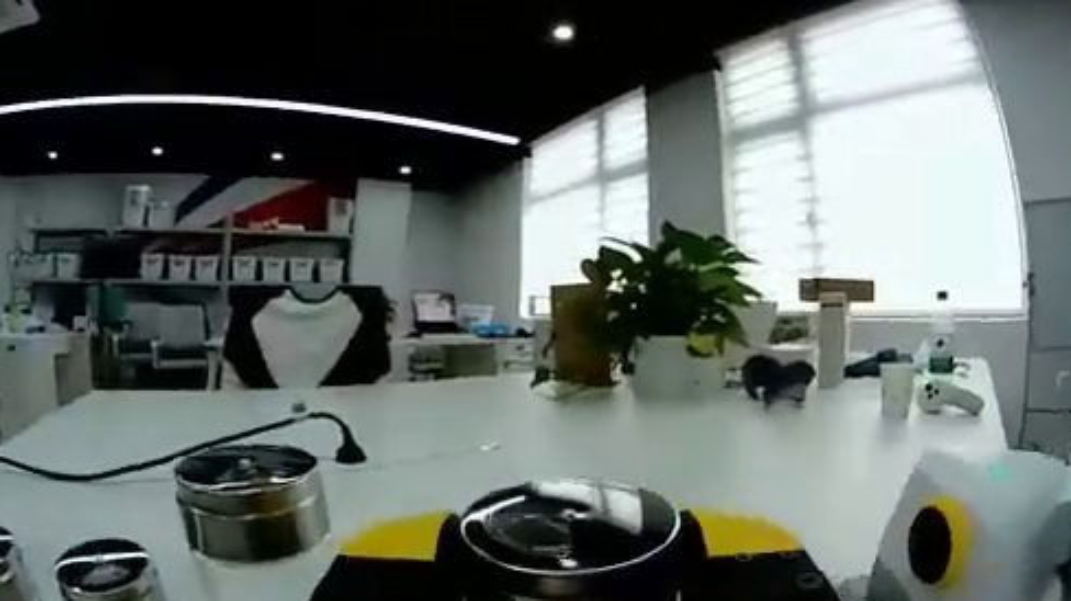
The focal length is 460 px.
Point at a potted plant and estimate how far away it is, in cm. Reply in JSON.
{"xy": [679, 292], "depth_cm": 91.2}
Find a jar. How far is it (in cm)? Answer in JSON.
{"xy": [571, 577], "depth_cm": 8.4}
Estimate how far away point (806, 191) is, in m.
2.250
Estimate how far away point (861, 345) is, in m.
1.948
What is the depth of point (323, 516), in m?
0.121
